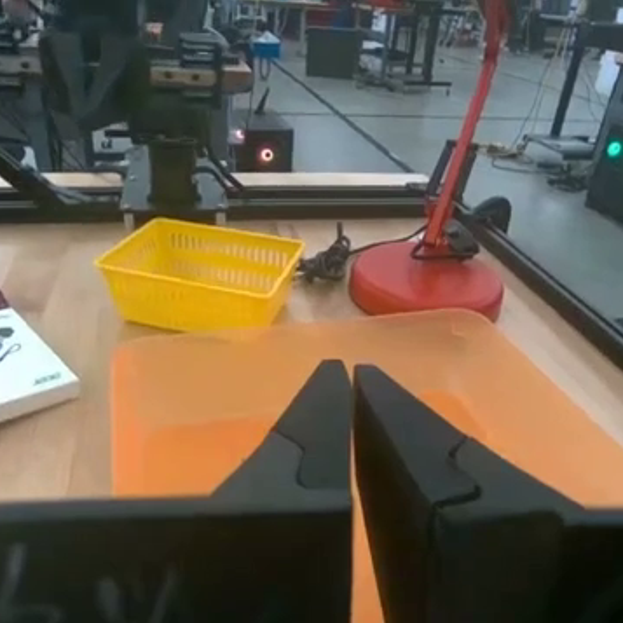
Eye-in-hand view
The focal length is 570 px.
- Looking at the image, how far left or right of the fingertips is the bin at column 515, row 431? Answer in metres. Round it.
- 0.13 metres right
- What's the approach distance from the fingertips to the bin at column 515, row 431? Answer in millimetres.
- 224 millimetres
